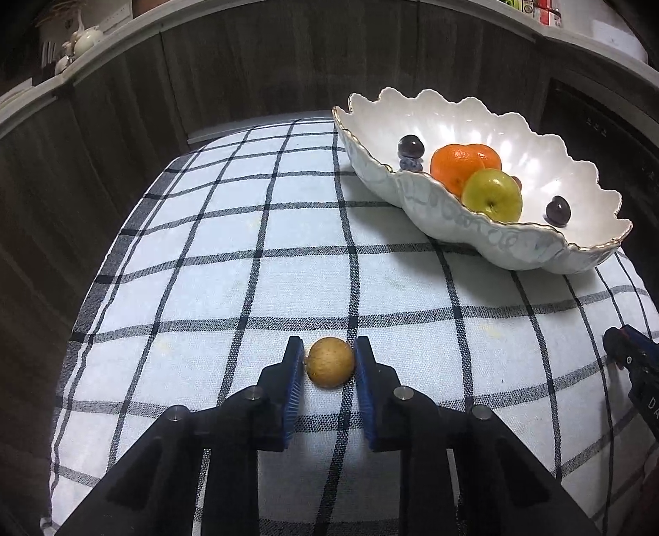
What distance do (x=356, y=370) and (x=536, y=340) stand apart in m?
0.117

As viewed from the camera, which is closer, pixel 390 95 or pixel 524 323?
pixel 524 323

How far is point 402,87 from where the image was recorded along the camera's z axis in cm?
50.2

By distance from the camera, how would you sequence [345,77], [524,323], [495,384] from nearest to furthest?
[495,384] → [524,323] → [345,77]

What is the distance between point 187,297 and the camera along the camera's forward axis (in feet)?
0.487

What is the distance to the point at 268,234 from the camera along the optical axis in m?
0.184

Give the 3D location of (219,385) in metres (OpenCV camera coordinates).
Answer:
(-0.055, 0.059, 0.113)

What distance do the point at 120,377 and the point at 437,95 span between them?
421 millimetres

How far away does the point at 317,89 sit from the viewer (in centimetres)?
51.1

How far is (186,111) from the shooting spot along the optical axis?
1.661 feet

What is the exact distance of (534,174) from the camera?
22.3cm

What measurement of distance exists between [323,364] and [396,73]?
0.644 metres

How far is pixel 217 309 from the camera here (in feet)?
0.470

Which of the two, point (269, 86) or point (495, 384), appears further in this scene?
point (269, 86)

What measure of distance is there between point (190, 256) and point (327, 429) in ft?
0.485

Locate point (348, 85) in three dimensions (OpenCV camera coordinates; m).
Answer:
(0.045, -0.431, 0.504)

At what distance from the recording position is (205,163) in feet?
0.897
